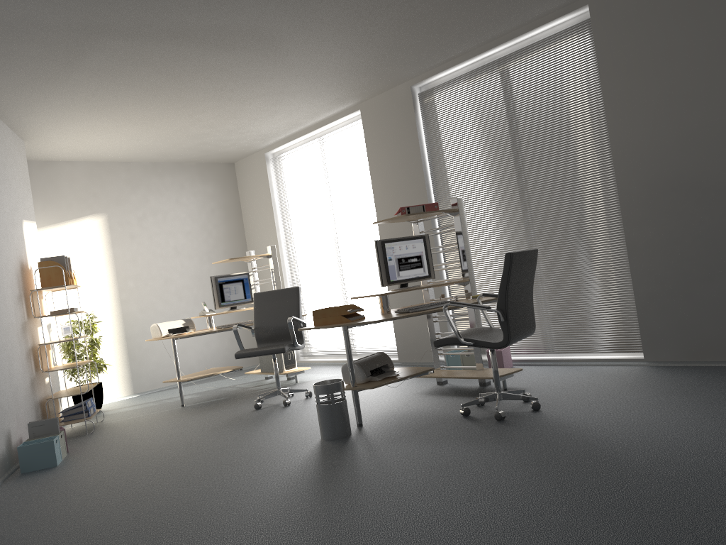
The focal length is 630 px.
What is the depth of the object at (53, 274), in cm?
595.4
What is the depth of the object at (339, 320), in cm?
460.3
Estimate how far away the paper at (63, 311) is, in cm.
610.9
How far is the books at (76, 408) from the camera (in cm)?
599.2
